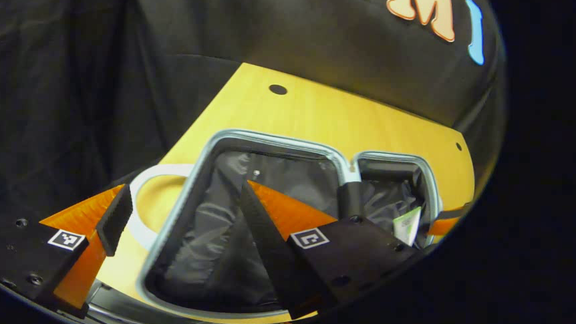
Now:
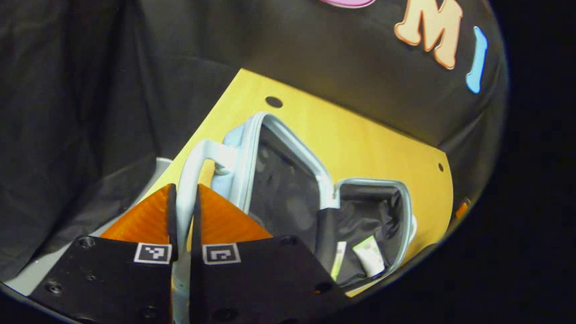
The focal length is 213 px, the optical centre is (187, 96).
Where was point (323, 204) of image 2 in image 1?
[342, 181]
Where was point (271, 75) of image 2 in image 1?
[274, 67]
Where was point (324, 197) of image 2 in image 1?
[342, 173]
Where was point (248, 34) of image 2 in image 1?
[246, 26]
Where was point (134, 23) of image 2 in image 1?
[136, 24]
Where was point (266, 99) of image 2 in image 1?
[270, 87]
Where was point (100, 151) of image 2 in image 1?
[108, 151]
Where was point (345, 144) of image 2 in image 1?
[354, 126]
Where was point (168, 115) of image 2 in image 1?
[175, 115]
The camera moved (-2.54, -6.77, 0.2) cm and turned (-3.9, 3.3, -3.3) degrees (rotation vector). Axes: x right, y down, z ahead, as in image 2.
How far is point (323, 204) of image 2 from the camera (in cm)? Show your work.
Same point in image 1: (342, 181)
Lens distortion: too large to triangulate
Estimated depth ≈ 26.2 cm
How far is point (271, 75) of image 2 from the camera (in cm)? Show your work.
Same point in image 1: (274, 67)
Lens distortion: too large to triangulate
Estimated depth ≈ 67.1 cm
